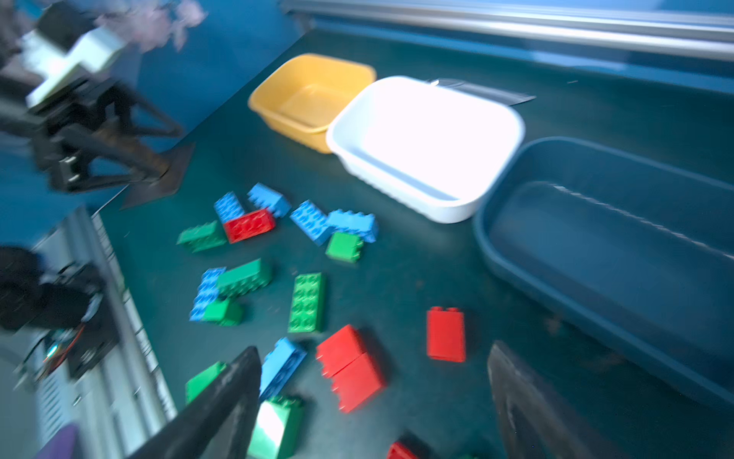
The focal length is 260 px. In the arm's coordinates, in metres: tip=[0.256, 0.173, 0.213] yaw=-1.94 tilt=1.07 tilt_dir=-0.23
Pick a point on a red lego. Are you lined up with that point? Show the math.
Red lego: pixel (447, 341)
Spot straight below the gripper: (414, 380)
Gap right in the picture: about 0.036 m
Gap up in the picture: about 0.028 m
Picture right, in the arm's axes = (cos(yaw), sin(yaw)) = (cos(-1.94), sin(-1.94)) = (-0.361, -0.933)
Picture up, in the arm's axes = (-sin(yaw), cos(yaw)) = (0.933, -0.361)
Move = gap right * picture right + gap up * picture up = 0.036 * (-0.361, -0.933) + 0.028 * (0.933, -0.361) = (0.013, -0.044) m
New position = tip + move = (0.256, 0.173) + (0.013, -0.044) = (0.269, 0.129) m
Distance to move = sqrt(0.013^2 + (-0.044)^2) = 0.046 m
Lined up (within 0.02 m)? 0.046 >= 0.02, so no
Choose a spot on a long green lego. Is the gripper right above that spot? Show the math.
Long green lego: pixel (307, 308)
Spot straight below the gripper: (414, 380)
Gap right in the picture: about -0.119 m
Gap up in the picture: about 0.070 m
Picture right, in the arm's axes = (cos(yaw), sin(yaw)) = (cos(-1.94), sin(-1.94)) = (-0.361, -0.933)
Picture up, in the arm's axes = (-sin(yaw), cos(yaw)) = (0.933, -0.361)
Move = gap right * picture right + gap up * picture up = -0.119 * (-0.361, -0.933) + 0.070 * (0.933, -0.361) = (0.108, 0.086) m
New position = tip + move = (0.256, 0.173) + (0.108, 0.086) = (0.364, 0.259) m
Distance to move = sqrt(0.108^2 + 0.086^2) = 0.138 m
Lined up (within 0.02 m)? 0.138 >= 0.02, so no
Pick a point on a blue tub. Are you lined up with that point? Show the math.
Blue tub: pixel (605, 230)
Spot straight below the gripper: (414, 380)
Gap right in the picture: about 0.221 m
Gap up in the picture: about 0.127 m
Picture right, in the arm's axes = (cos(yaw), sin(yaw)) = (cos(-1.94), sin(-1.94)) = (-0.361, -0.933)
Picture up, in the arm's axes = (-sin(yaw), cos(yaw)) = (0.933, -0.361)
Move = gap right * picture right + gap up * picture up = 0.221 * (-0.361, -0.933) + 0.127 * (0.933, -0.361) = (0.039, -0.252) m
New position = tip + move = (0.256, 0.173) + (0.039, -0.252) = (0.295, -0.079) m
Distance to move = sqrt(0.039^2 + (-0.252)^2) = 0.255 m
Lined up (within 0.02 m)? 0.255 >= 0.02, so no
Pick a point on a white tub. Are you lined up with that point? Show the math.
White tub: pixel (429, 142)
Spot straight below the gripper: (414, 380)
Gap right in the picture: about 0.055 m
Gap up in the picture: about 0.304 m
Picture right, in the arm's axes = (cos(yaw), sin(yaw)) = (cos(-1.94), sin(-1.94)) = (-0.361, -0.933)
Picture up, in the arm's axes = (-sin(yaw), cos(yaw)) = (0.933, -0.361)
Move = gap right * picture right + gap up * picture up = 0.055 * (-0.361, -0.933) + 0.304 * (0.933, -0.361) = (0.264, -0.161) m
New position = tip + move = (0.256, 0.173) + (0.264, -0.161) = (0.520, 0.012) m
Distance to move = sqrt(0.264^2 + (-0.161)^2) = 0.309 m
Lined up (within 0.02 m)? 0.309 >= 0.02, so no
